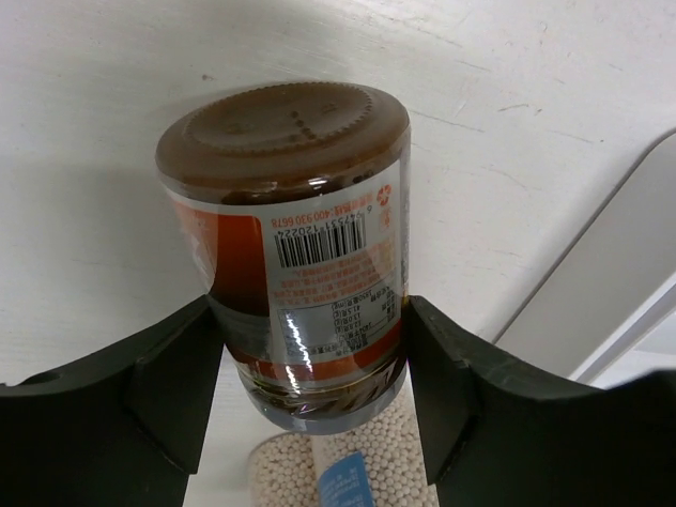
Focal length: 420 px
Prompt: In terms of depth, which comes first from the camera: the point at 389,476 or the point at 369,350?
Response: I'd say the point at 369,350.

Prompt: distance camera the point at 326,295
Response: About 10.1 centimetres from the camera.

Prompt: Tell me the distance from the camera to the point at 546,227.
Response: It's roughly 18.1 centimetres from the lens.

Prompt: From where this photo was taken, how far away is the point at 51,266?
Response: The depth is 14.7 centimetres.

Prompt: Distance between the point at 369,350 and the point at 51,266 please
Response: roughly 11.7 centimetres

